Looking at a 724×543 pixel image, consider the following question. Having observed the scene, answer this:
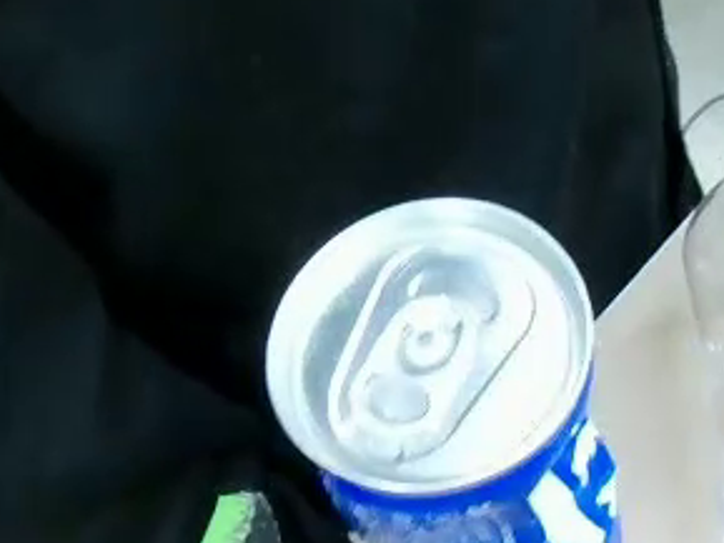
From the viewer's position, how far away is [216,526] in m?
0.138

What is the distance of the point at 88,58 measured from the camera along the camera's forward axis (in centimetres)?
17.9

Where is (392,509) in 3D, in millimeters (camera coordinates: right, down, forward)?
(4, 36, 134)

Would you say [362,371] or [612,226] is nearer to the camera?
[362,371]

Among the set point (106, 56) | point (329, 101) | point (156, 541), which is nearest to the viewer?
point (106, 56)

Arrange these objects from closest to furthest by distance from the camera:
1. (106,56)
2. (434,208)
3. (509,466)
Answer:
1. (509,466)
2. (434,208)
3. (106,56)

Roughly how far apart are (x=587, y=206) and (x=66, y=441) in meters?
0.167

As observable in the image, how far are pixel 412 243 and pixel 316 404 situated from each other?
0.104 feet

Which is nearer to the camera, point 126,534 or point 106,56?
point 106,56

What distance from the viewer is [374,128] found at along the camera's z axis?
0.221 metres

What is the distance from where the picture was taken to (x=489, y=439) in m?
0.131

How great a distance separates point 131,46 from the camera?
0.181 m

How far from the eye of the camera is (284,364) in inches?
5.74

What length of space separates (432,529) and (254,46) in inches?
4.40

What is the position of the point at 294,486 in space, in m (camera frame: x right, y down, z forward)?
(-0.020, 0.062, 0.260)

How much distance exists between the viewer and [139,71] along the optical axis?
18.5 cm

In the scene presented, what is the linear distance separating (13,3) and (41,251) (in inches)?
2.22

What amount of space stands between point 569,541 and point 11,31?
0.506 ft

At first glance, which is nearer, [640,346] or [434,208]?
[434,208]

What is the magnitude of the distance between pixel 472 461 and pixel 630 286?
165mm

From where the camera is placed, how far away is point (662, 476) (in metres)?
0.242

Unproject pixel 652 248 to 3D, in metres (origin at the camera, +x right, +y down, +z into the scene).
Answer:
(0.099, -0.008, 0.299)

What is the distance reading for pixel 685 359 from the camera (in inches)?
10.20
